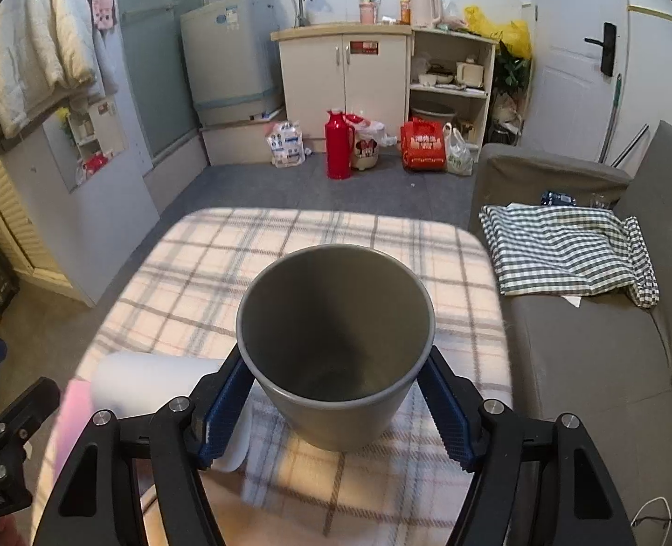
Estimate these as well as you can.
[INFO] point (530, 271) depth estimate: 1.6 ft.
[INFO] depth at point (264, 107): 4.6 ft.
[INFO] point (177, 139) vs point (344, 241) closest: Point (344, 241).
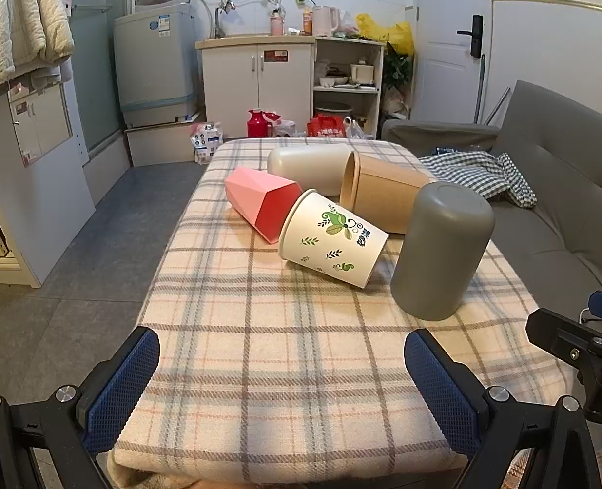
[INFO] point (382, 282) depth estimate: 0.9 ft.
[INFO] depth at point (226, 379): 0.6 ft.
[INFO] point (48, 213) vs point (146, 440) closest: Point (146, 440).
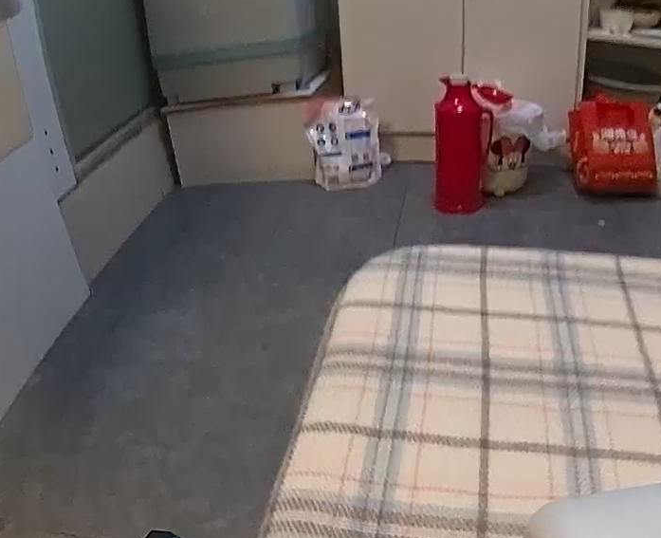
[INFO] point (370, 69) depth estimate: 5.5 ft.
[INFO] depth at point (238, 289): 4.4 ft.
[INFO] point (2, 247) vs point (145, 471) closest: Point (145, 471).
